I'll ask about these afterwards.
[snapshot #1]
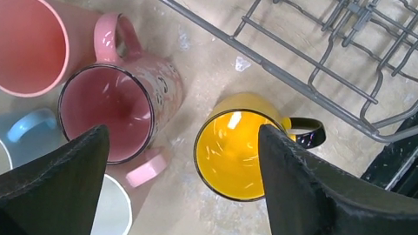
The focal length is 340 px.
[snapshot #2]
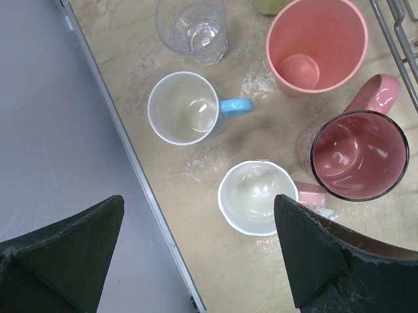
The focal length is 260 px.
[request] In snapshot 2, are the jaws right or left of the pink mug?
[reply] left
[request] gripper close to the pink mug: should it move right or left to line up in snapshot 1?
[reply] left
